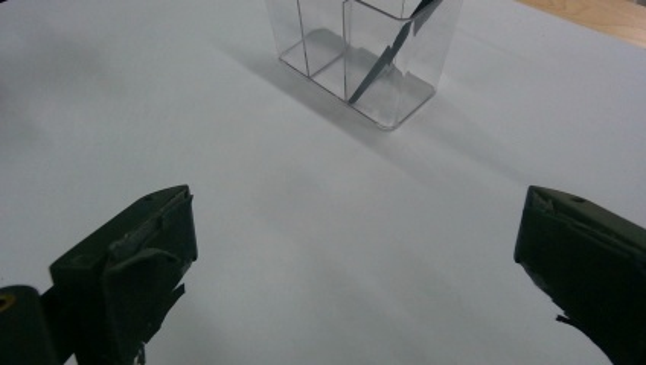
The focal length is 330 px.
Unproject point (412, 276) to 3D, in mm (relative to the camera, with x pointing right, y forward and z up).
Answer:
(50, 184, -52)

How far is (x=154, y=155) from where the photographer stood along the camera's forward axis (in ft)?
0.798

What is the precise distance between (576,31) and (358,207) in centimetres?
25.1

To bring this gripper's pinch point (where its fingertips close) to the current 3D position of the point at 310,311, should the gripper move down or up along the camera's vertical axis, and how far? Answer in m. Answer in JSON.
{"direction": "down", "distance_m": 0.063}

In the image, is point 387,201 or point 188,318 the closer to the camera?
point 188,318

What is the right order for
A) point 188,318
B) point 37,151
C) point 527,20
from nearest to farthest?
point 188,318
point 37,151
point 527,20

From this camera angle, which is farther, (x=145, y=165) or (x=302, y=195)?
(x=145, y=165)

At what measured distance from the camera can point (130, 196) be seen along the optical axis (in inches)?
8.91

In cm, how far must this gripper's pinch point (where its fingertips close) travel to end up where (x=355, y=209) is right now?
9.7

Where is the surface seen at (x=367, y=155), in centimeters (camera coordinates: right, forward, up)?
(3.1, 22.8, 1.8)

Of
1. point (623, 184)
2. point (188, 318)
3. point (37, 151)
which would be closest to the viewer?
point (188, 318)

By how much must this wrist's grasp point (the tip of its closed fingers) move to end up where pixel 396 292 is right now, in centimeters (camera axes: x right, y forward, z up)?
(3.2, 6.8, -5.4)

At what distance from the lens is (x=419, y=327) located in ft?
0.559

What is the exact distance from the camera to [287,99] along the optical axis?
0.859ft

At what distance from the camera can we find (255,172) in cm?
22.8

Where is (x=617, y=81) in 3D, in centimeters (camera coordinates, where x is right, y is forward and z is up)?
(22.1, 24.7, 7.6)

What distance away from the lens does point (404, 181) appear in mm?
216

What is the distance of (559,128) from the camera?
228 millimetres

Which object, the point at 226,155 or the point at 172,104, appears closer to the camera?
the point at 226,155

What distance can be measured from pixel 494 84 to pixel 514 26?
7.9 centimetres

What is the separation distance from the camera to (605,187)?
0.203m

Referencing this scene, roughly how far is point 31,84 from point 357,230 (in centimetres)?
32.1

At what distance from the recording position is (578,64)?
0.259m

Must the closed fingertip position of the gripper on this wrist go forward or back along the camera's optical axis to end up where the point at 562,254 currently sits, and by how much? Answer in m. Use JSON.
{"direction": "back", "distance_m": 0.039}

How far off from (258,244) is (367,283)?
0.069 metres

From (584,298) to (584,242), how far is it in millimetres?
13

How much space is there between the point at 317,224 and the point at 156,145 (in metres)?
0.140
